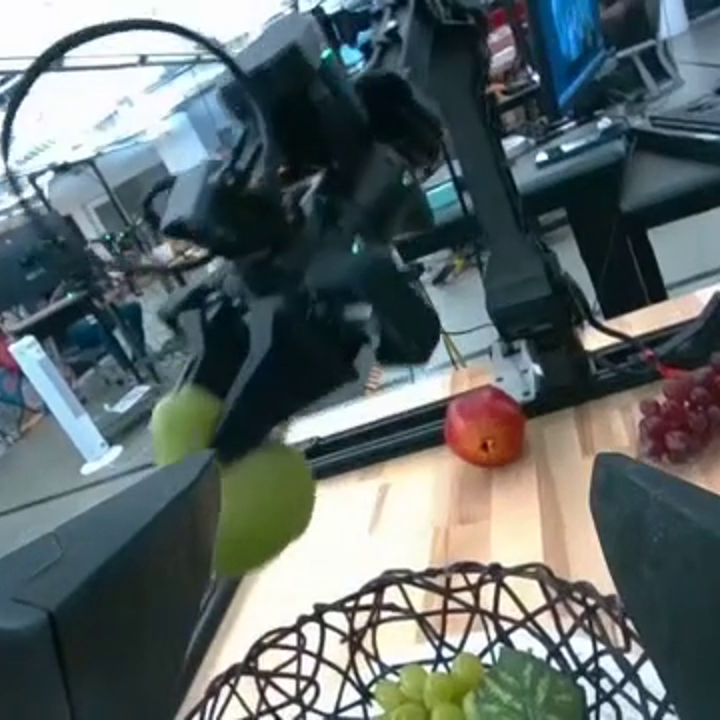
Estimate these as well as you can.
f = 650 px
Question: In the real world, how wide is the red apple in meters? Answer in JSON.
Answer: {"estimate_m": 0.074}

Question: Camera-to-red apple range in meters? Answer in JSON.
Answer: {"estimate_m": 0.618}

